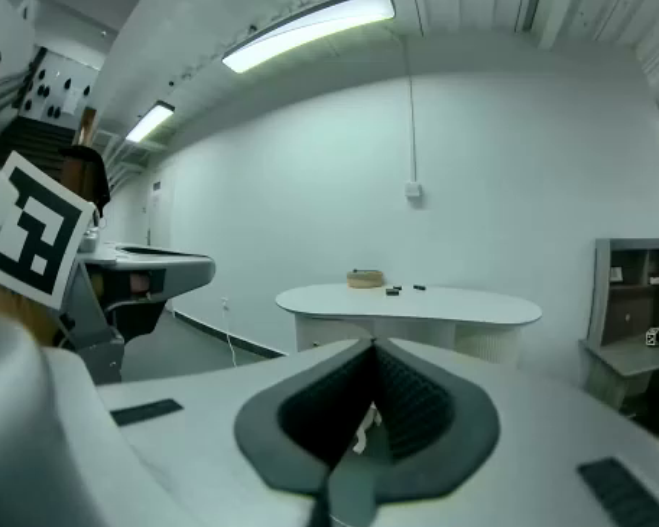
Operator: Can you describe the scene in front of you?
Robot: I'm looking into a white-walled indoor room lit by long ceiling lights, with my gripper at the bottom of the view. Ahead is a pale table with rounded ends that has a tan object and a few small black items on it. There is a black-and-white square marker on the left and a grey shelving unit or desk on the right.
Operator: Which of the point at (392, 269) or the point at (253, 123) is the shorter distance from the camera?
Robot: point at (392, 269)
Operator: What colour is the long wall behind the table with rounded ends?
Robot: White.
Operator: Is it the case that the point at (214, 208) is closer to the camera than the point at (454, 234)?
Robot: No
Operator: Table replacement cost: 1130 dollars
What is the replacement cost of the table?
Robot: The table's replacement cost is 1130 dollars.
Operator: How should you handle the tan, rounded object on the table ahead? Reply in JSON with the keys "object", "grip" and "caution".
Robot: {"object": "tan rounded object", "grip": "close gently around its sides", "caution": "avoid knocking the small black items beside it"}
